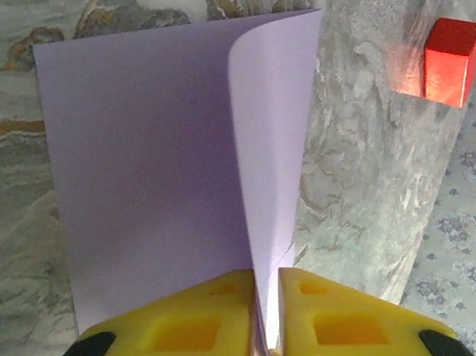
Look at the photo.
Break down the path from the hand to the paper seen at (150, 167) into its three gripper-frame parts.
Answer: 0.027 m to the left, 0.024 m up and 0.014 m forward
